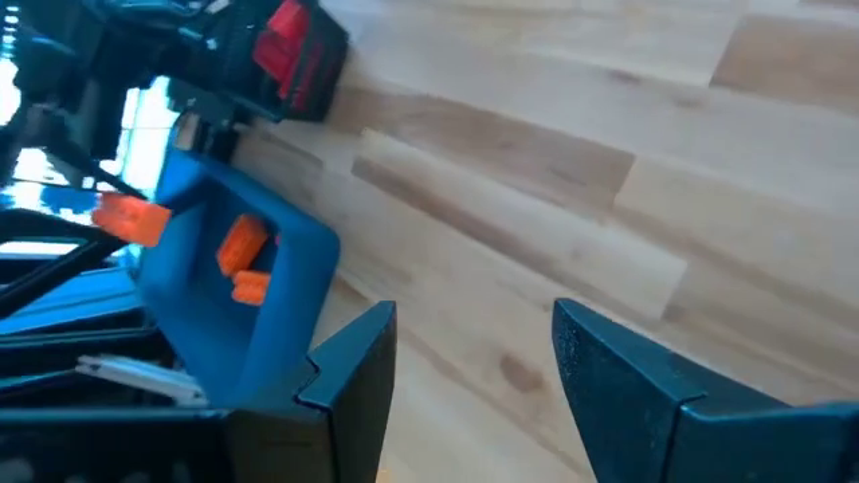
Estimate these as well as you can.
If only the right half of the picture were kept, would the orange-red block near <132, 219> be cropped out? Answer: Yes
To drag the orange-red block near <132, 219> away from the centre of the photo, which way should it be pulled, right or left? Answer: Left
